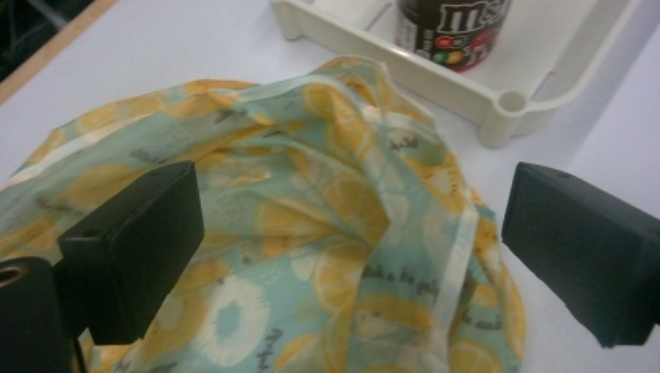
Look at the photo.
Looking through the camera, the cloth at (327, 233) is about 0.184 m away.
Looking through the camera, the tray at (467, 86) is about 0.172 m away.
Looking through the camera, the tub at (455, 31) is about 0.183 m away.
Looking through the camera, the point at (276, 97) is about 0.165 m away.
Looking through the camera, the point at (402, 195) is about 0.133 m away.
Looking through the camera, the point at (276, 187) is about 0.177 m away.
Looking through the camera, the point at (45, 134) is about 0.268 m away.
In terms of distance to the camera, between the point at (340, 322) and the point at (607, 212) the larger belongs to the point at (340, 322).
